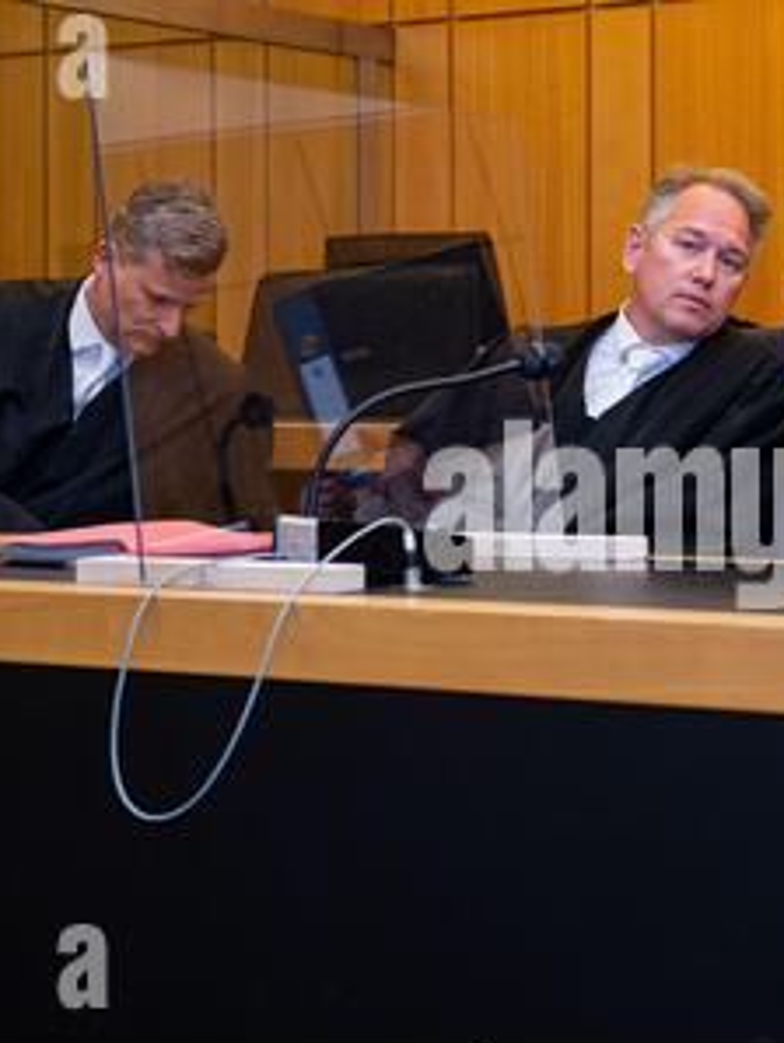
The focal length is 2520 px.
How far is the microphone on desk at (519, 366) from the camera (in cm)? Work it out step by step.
Edge pixels: (551, 344), (405, 586)
Physical size ≈ 24.1 cm
Size in pixels = √((551 - 405)² + (586 - 344)²) = 283 px
Depth = focal length × physical size / size in pixels = 2520 × 24.1 / 283 = 214.6 cm
